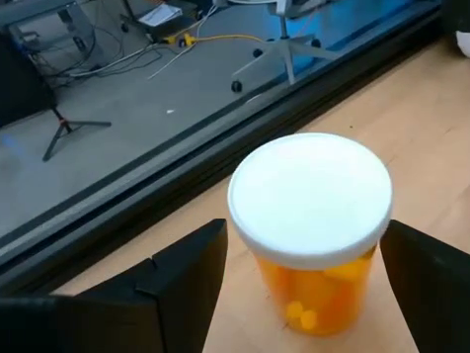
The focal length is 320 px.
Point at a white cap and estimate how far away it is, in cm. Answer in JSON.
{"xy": [309, 191], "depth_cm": 8.5}
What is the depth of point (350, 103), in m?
0.218
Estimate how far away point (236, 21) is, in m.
2.530
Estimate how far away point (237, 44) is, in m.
2.287
